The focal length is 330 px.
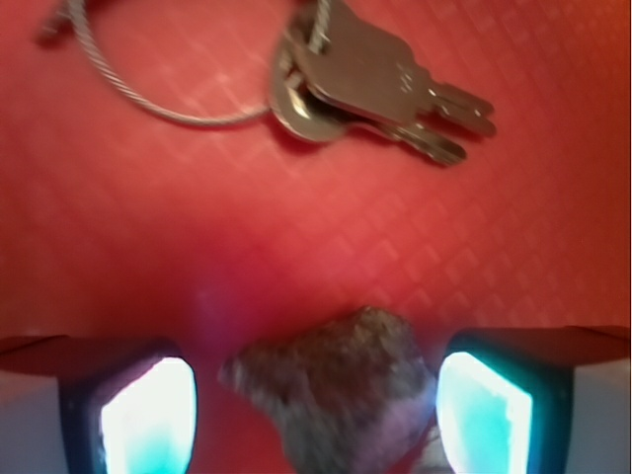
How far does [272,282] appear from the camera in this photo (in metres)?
0.076

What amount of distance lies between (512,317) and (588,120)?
0.202ft

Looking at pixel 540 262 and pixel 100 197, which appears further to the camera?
pixel 540 262

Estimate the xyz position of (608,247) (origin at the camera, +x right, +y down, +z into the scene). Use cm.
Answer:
(9.8, 0.2, 9.4)

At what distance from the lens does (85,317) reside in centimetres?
7.0

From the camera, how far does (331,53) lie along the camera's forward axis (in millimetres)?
64

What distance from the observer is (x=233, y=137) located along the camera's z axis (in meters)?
0.070

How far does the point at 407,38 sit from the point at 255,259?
0.206 ft

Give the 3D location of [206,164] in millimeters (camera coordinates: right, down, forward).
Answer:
(-20, -17, 70)

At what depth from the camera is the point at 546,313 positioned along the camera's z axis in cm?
9.2

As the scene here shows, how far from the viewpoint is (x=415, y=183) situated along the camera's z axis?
7.9cm

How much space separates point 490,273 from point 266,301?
6.1 centimetres

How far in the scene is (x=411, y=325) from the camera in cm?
8.5

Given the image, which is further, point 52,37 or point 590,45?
point 590,45

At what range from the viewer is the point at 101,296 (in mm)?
70

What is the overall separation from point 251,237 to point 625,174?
117 mm
